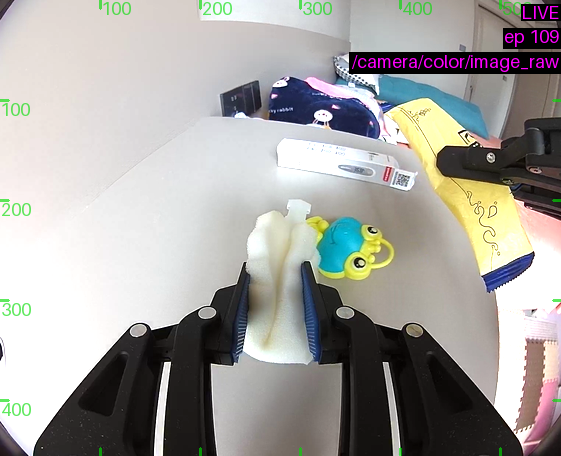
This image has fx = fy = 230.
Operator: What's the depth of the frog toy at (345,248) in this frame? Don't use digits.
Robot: One hundred fifty-three millimetres
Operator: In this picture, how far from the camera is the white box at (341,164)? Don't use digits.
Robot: Two hundred forty-six millimetres
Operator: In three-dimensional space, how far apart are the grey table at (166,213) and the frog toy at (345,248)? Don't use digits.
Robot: One hundred eighty-one millimetres
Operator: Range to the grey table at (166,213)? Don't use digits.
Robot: Two hundred twenty millimetres
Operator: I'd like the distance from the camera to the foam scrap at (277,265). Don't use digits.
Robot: One hundred nine millimetres
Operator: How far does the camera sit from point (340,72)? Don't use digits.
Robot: One thousand three hundred eighty-two millimetres
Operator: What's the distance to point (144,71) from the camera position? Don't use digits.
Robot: Two hundred thirty-eight millimetres
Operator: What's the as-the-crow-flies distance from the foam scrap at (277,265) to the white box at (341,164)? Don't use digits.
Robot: One hundred seventy-nine millimetres
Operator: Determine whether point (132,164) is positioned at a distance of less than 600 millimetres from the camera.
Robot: Yes
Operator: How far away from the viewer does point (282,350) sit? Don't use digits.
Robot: Eighty-nine millimetres
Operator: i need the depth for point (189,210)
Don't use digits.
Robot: Two hundred twenty-four millimetres
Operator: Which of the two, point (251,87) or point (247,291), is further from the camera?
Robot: Point (251,87)
